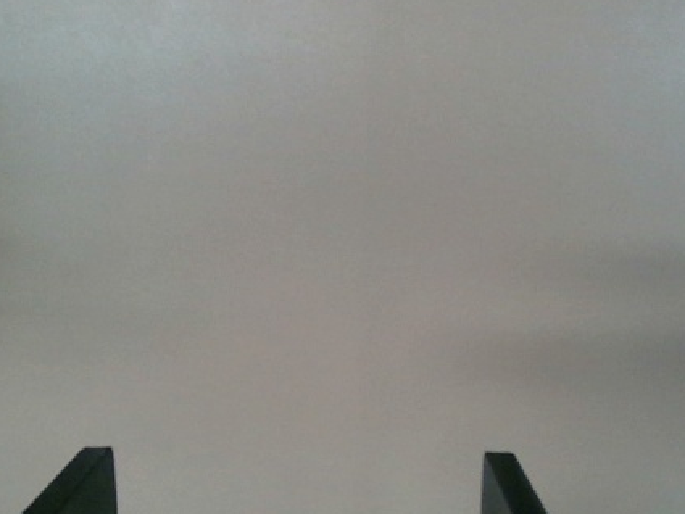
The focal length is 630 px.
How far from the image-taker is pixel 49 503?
0.124 metres

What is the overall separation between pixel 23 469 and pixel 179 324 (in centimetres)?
23.6

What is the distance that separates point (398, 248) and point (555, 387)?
0.609 ft

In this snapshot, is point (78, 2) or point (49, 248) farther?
point (49, 248)

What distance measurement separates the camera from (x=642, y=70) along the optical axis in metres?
0.484

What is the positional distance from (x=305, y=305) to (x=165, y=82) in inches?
8.95

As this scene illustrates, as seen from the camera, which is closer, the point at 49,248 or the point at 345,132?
the point at 345,132

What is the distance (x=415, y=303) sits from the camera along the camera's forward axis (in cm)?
54.8

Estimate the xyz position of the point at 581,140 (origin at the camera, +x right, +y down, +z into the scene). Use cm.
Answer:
(19.4, -9.5, 50.2)

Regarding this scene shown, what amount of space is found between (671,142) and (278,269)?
1.125 feet

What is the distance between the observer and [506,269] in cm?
53.2

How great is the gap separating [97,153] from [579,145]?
1.352 ft

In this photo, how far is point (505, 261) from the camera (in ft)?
1.741

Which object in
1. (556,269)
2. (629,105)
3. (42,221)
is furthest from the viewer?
(42,221)

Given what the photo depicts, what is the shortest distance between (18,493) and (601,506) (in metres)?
0.571

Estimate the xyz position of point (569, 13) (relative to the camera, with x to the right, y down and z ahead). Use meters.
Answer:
(0.178, -0.191, 0.481)

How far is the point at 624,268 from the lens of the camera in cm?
52.1

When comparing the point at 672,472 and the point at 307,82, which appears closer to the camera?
the point at 307,82

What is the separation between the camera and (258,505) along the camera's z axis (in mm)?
611

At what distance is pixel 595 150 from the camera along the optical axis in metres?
0.502

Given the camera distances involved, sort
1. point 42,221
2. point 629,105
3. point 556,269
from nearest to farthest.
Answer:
1. point 629,105
2. point 556,269
3. point 42,221

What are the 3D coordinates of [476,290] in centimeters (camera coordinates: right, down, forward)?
(11.5, 2.9, 53.9)

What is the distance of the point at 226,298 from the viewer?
0.566m
